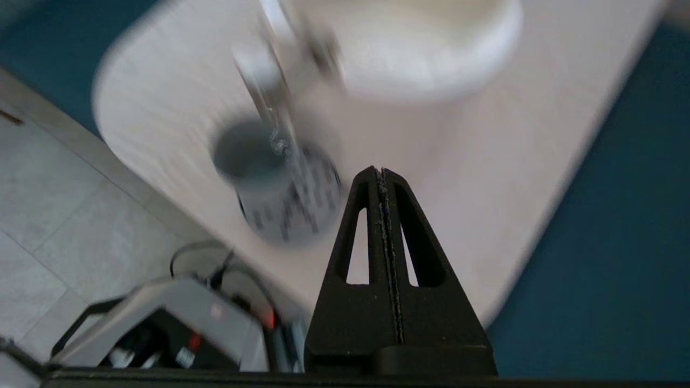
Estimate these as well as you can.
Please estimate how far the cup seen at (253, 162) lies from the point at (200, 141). ~0.212 metres
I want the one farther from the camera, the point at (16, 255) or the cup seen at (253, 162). the point at (16, 255)
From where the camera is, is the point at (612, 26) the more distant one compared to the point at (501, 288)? yes
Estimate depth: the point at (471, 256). ~0.440 metres
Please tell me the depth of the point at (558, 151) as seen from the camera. ~0.484 metres
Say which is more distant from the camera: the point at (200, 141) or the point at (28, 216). the point at (28, 216)
